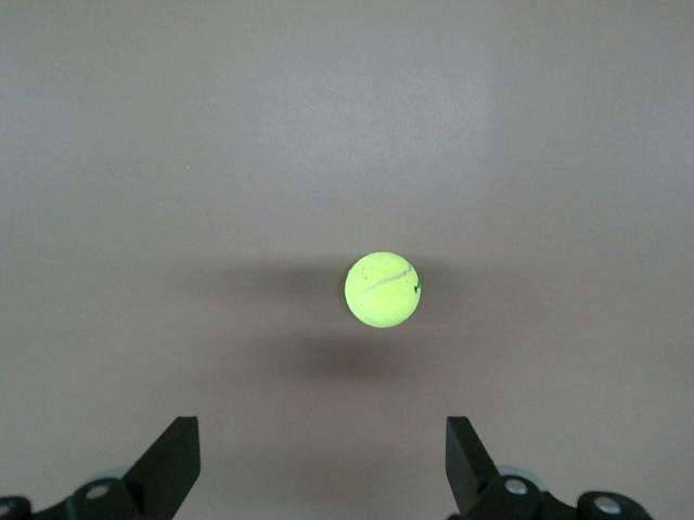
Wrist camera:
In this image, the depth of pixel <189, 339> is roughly 37 cm.
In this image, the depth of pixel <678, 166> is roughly 34 cm.
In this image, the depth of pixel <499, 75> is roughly 33 cm.
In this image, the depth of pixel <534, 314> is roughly 37 cm.
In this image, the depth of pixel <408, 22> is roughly 32 cm.
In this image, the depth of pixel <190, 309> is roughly 37 cm.
